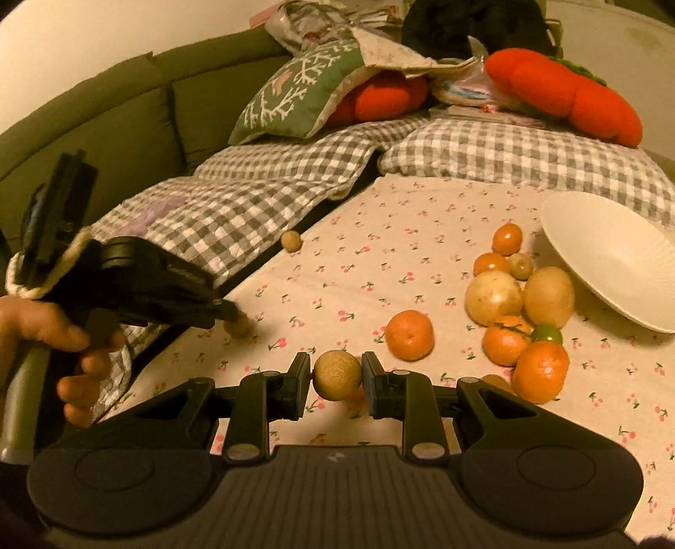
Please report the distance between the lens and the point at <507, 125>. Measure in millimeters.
456 mm from the camera.
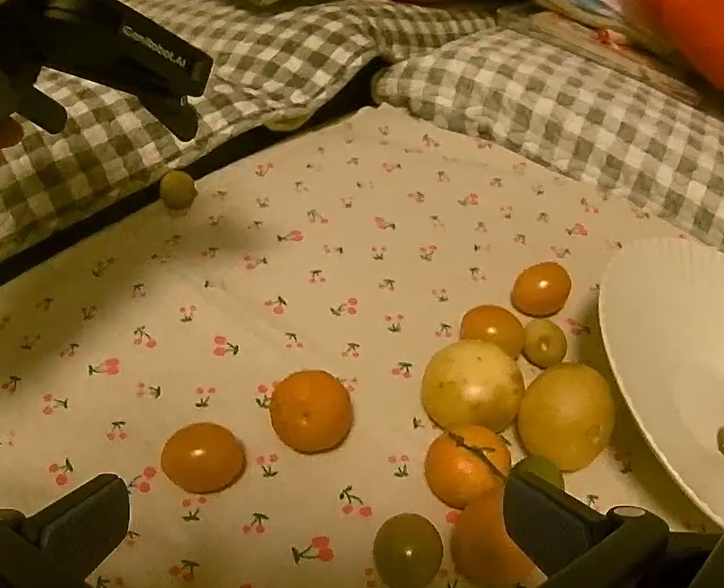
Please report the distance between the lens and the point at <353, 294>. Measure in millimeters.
352 mm from the camera.
